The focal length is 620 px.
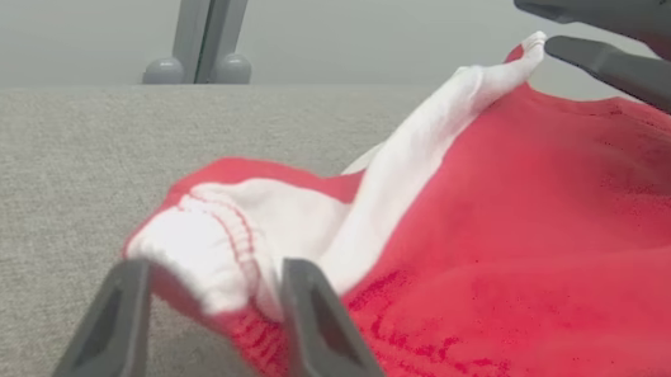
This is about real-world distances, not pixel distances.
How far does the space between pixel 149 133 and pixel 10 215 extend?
75 mm

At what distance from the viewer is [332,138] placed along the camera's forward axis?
0.906ft

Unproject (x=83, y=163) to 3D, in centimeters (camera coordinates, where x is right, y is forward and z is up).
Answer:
(-8.8, 21.0, 0.9)

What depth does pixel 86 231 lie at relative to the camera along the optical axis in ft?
0.591

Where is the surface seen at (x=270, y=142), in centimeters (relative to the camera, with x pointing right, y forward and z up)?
(-2.7, 25.9, 1.9)

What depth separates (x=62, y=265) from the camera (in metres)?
0.165

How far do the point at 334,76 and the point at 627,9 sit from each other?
0.432 metres

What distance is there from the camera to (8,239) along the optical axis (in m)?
0.168

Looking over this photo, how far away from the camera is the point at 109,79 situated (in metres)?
0.545

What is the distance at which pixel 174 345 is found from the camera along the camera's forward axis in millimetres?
154

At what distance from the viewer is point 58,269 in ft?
0.534

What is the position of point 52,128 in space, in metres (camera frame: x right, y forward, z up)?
(-0.107, 0.225, 0.023)

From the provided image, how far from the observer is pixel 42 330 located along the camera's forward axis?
0.145m

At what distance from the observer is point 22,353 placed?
13.8 centimetres
